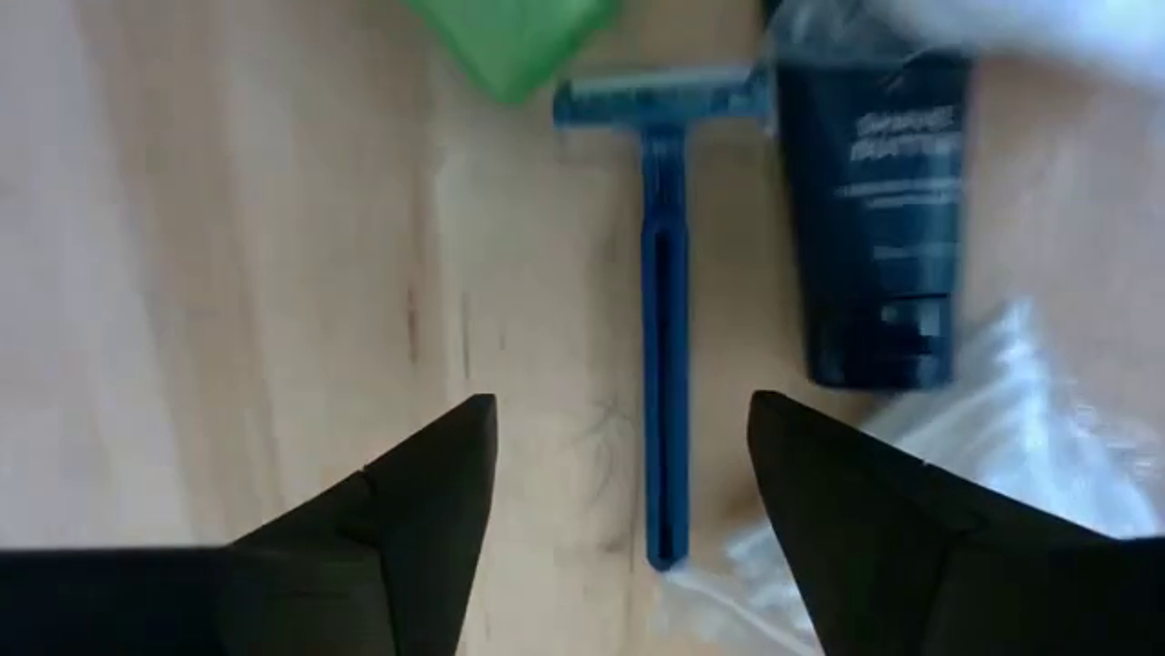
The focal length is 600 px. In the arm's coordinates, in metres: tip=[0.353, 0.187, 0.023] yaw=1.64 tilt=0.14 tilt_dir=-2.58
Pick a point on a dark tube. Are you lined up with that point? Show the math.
Dark tube: at (881, 217)
Spot straight below the gripper: (633, 378)
Gap right in the image ≈ 0.047 m
Gap up in the image ≈ 0.037 m
Image right, in the arm's axes = (cos(yaw), sin(yaw)) = (cos(1.64), sin(1.64)) = (-0.069, 0.998)
Image up, in the arm's axes = (-sin(yaw), cos(yaw)) = (-0.998, -0.069)
Move = gap right × image right + gap up × image up = 0.047 × (-0.069, 0.998) + 0.037 × (-0.998, -0.069) = (-0.040, 0.044) m
Target = tip + move = (0.353, 0.187) + (-0.040, 0.044) = (0.313, 0.231) m
Distance to move = √((-0.040)² + 0.044²) = 0.059 m
Lined up (within 0.02 m)? 0.059 ≥ 0.02, so no
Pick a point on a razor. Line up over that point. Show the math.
Razor: at (663, 312)
Spot straight below the gripper: (633, 378)
Gap right in the image ≈ 0.006 m
Gap up in the image ≈ 0.016 m
Image right, in the arm's axes = (cos(yaw), sin(yaw)) = (cos(1.64), sin(1.64)) = (-0.069, 0.998)
Image up, in the arm's axes = (-sin(yaw), cos(yaw)) = (-0.998, -0.069)
Move = gap right × image right + gap up × image up = 0.006 × (-0.069, 0.998) + 0.016 × (-0.998, -0.069) = (-0.016, 0.005) m
Target = tip + move = (0.353, 0.187) + (-0.016, 0.005) = (0.337, 0.192) m
Distance to move = √((-0.016)² + 0.005²) = 0.017 m
Lined up before the move (within 0.02 m)? 0.017 < 0.02, so yes
